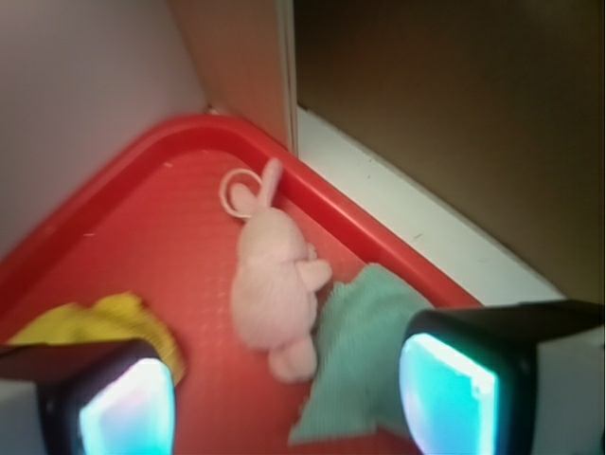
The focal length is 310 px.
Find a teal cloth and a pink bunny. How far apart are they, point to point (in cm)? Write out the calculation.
Teal cloth: pixel (365, 356), depth ≈ 14.1 cm
Pink bunny: pixel (275, 279), depth ≈ 13.8 cm
Difference in the image plane ≈ 5.4 cm
Depth difference = 14.1 - 13.8 = 0.3 cm
Total distance = √(difference in the image plane² + depth difference²) = √(5.4² + 0.3²) = 5.4 cm
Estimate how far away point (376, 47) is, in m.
0.140
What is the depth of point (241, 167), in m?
0.192
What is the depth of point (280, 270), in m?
0.140
